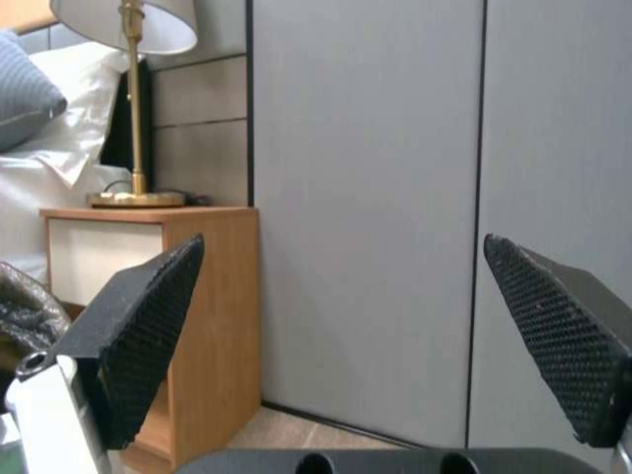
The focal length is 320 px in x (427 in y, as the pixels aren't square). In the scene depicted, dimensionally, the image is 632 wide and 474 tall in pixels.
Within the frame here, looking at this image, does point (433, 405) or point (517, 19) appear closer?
point (517, 19)

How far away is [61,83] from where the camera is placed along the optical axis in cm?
87.4

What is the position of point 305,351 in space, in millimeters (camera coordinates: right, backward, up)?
(-33, -932, -248)

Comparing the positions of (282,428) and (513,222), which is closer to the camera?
(513,222)

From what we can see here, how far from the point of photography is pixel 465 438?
782 millimetres

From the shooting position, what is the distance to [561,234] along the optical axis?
63.6 centimetres

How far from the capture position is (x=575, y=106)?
23.44 inches

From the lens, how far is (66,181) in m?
0.80

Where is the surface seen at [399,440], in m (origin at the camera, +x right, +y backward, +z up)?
(0.217, -0.839, -0.399)

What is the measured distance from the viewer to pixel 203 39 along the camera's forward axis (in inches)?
36.97

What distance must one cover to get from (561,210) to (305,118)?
584 millimetres

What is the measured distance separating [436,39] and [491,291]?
0.43 metres

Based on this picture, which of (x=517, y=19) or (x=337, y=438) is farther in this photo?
(x=337, y=438)

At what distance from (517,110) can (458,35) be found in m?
0.17

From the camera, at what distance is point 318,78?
0.80m

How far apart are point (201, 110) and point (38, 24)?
80.3 cm

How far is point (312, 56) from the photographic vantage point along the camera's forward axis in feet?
2.62

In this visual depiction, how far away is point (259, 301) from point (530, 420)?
27.97 inches

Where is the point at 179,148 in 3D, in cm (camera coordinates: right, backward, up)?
(-44.0, -102.2, 21.4)

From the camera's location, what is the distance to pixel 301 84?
821 millimetres

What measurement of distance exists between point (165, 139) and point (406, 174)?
0.77m
